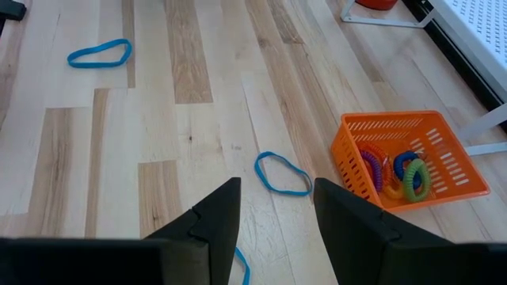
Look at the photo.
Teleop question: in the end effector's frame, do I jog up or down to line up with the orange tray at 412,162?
Down.
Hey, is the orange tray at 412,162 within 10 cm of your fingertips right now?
Nope.
